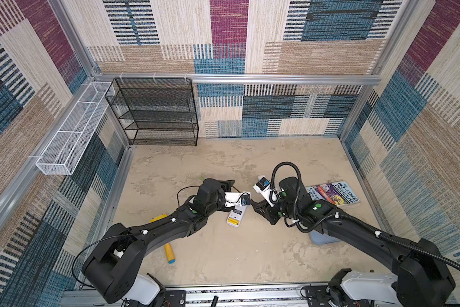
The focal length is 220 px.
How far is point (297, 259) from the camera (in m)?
0.840
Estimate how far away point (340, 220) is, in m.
0.551
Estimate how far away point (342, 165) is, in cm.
113.3
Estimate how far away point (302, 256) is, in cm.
84.6
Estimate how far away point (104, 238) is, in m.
0.464
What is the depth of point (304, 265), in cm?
82.6
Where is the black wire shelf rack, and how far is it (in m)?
(150, 111), 1.130 m
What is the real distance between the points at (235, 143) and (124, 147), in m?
0.622
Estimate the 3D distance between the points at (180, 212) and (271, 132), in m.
0.792
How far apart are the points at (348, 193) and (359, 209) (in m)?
0.076
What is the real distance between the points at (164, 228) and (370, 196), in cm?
96.7
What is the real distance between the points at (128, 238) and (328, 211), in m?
0.488
